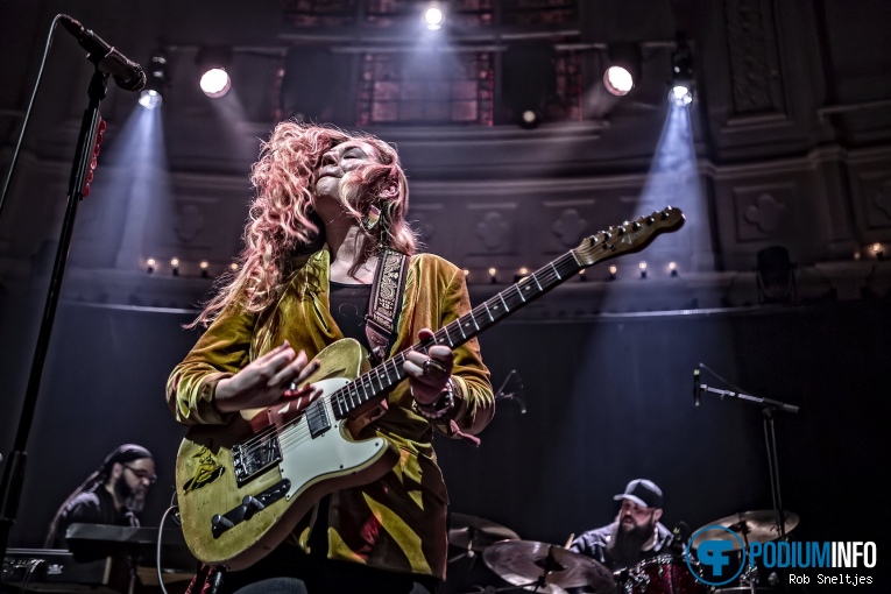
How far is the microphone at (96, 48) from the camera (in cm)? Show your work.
Edges: (58, 19), (145, 82)
True span parallel to the image plane ≈ 37.2 cm
Span in pixels = √((145 - 58)² + (82 - 19)²) = 107 px
Focal length ≈ 790 px
Distance = focal length × true span / span in pixels = 790 × 37.2 / 107 = 274.7 cm
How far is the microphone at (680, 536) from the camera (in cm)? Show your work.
Edges: (686, 522), (674, 551)
True span parallel to the image plane ≈ 21.8 cm
Span in pixels = √((686 - 674)² + (551 - 522)²) = 31 px
Distance = focal length × true span / span in pixels = 790 × 21.8 / 31 = 555.5 cm
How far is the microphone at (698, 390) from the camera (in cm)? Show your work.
Edges: (697, 368), (697, 406)
True span parallel to the image plane ≈ 31.7 cm
Span in pixels = 406 - 368 = 38 px
Distance = focal length × true span / span in pixels = 790 × 31.7 / 38 = 659.0 cm
